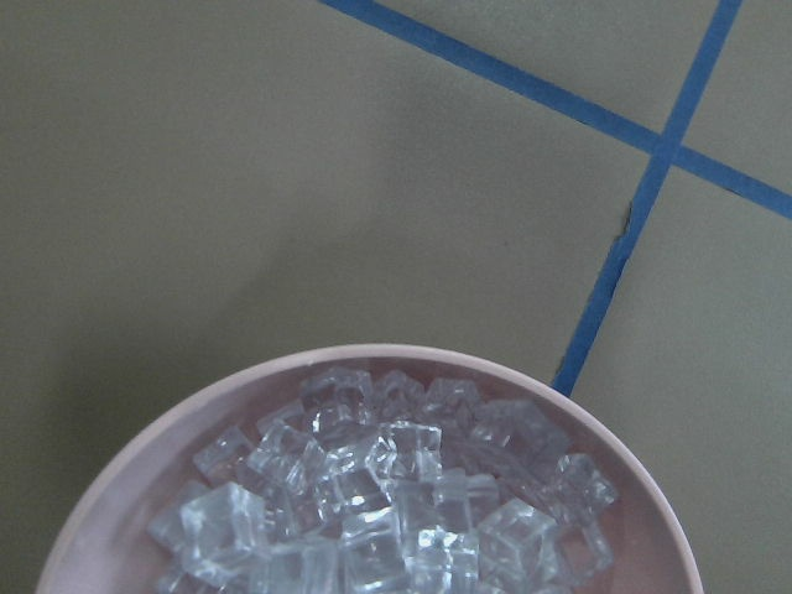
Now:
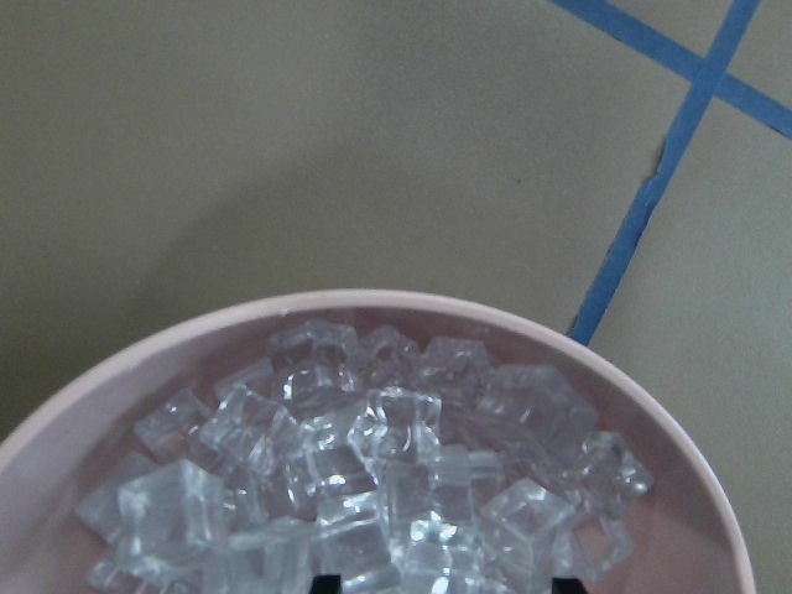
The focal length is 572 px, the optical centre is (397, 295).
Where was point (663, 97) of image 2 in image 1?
[627, 168]
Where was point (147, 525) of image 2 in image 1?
[204, 536]
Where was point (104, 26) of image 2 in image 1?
[166, 136]
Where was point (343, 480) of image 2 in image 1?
[363, 500]
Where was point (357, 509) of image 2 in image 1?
[375, 523]
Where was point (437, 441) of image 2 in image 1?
[439, 465]
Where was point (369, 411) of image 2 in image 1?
[381, 440]
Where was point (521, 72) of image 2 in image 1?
[504, 154]
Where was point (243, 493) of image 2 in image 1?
[280, 511]
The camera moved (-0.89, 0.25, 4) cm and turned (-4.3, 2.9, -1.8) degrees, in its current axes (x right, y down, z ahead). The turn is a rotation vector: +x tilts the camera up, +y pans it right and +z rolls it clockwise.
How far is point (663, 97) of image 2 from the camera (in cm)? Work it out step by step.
Match in image 1: (627, 168)
Lens distortion: small
Without the rotation = (627, 168) rotated by (4.3, -2.9, 1.8) degrees = (603, 132)
Shift in x = 603 - 663 = -60 px
Pixels from centre = 603 - 397 = 206 px
Depth = (focal length * move right - pixels from centre * move ahead) / shift = (572 * (-0.89) - 206 * 4) / (-60) = (-509.08 - 824) / (-60) = -1333.08 / (-60) = 22.2 cm
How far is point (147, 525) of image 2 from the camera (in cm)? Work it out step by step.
Match in image 1: (204, 536)
Lens distortion: small
Without the rotation = (204, 536) rotated by (4.3, -2.9, 1.8) degrees = (170, 484)
Shift in y = 484 - 525 = -41 px
Pixels from centre = 484 - 295 = 189 px
Depth = (focal length * move down - pixels from centre * move ahead) / shift = (572 * 0.25 - 189 * 4) / (-41) = (143 - 756) / (-41) = -613 / (-41) = 15.0 cm
